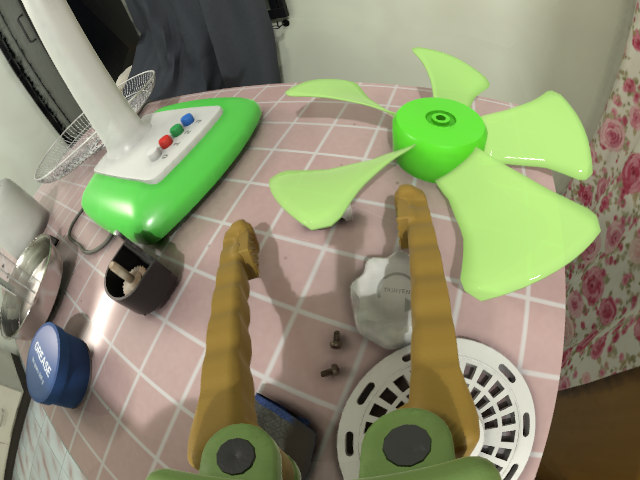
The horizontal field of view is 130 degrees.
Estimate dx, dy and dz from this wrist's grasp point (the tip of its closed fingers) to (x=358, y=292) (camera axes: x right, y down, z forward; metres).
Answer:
(0.018, 0.040, -0.025)

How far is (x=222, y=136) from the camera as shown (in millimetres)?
258

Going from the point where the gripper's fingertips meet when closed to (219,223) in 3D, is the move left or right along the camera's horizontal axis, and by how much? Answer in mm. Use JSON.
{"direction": "left", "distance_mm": 90}

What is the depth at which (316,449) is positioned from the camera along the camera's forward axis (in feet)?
0.414

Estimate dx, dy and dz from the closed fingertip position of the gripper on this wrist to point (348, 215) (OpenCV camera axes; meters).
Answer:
(0.017, -0.005, 0.023)

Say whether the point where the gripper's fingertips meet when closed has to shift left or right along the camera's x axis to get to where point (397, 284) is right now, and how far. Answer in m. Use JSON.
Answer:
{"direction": "right", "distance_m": 0.039}

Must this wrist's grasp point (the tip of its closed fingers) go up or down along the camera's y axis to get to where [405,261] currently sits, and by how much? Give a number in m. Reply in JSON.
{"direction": "down", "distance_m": 0.024}

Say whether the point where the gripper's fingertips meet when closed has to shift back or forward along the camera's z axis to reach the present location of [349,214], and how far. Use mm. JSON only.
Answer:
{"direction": "forward", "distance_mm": 22}

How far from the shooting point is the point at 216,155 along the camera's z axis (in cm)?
25.0

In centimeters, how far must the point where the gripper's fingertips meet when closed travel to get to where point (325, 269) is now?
3.6

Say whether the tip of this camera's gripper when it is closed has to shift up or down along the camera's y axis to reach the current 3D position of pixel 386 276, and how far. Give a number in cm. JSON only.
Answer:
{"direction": "down", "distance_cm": 3.2}

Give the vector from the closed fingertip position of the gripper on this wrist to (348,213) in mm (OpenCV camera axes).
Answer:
(17, -6, 22)

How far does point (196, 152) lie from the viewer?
24.4 cm

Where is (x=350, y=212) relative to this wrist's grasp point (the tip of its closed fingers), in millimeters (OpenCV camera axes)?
(18, -7, 22)

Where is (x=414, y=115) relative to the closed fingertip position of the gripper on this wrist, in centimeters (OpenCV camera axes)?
(7.5, -9.0, 3.5)

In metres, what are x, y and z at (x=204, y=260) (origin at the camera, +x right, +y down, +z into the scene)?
(-0.093, 0.017, 0.215)

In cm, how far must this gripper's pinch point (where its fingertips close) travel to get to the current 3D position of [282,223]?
5.6
